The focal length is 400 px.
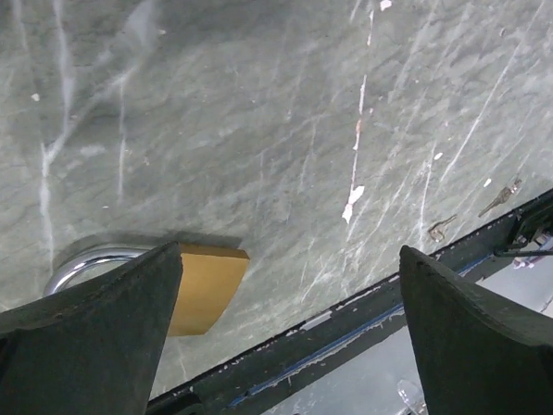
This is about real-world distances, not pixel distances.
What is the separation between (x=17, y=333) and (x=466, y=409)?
3.52 inches

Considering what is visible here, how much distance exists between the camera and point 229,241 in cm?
24.7

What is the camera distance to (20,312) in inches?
3.47

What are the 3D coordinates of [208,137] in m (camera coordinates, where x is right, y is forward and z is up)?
(-0.032, 0.197, 0.034)

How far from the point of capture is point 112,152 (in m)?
0.179

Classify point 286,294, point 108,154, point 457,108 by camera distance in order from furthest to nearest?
point 286,294, point 457,108, point 108,154

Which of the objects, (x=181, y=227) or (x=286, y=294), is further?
(x=286, y=294)

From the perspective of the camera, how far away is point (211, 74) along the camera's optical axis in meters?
0.179

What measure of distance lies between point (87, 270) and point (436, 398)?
173 millimetres

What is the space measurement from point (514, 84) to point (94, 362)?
0.335m

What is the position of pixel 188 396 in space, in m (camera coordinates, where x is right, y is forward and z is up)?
(-0.071, 0.331, -0.154)

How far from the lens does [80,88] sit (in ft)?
0.517

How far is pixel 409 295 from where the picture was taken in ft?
0.427

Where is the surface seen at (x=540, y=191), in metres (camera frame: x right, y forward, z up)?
(0.321, 0.461, 0.020)

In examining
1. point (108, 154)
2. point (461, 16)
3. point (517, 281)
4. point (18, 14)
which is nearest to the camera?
point (18, 14)

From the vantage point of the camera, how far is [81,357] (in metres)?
0.087

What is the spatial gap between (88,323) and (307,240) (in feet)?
0.676

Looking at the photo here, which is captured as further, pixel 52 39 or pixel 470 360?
pixel 52 39

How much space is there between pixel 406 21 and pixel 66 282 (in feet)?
0.732

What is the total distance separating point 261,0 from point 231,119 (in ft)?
0.180

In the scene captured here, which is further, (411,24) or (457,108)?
(457,108)

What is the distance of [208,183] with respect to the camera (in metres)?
0.214

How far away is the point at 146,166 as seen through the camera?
0.191 m
